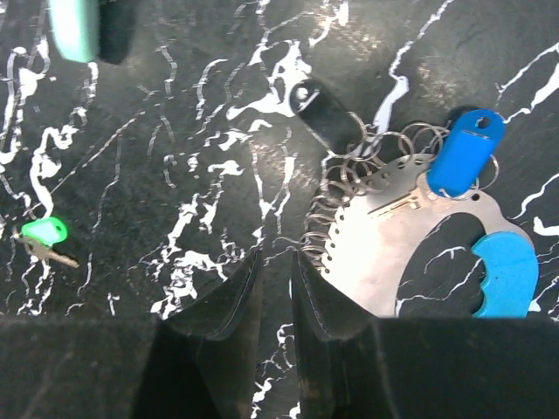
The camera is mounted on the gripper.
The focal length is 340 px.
Which side is the blue plastic tag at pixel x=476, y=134 on compared to the green key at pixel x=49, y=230 in the image, right or left?
(a) right (b) left
(a)

For moving the blue plastic tag to the green key, state the direction in the image: up or down.
(a) down (b) up
(a)

The blue plastic tag stays put while the green key is moved to it. Is that move closer to the camera or farther from the camera?
(a) farther (b) closer
(b)

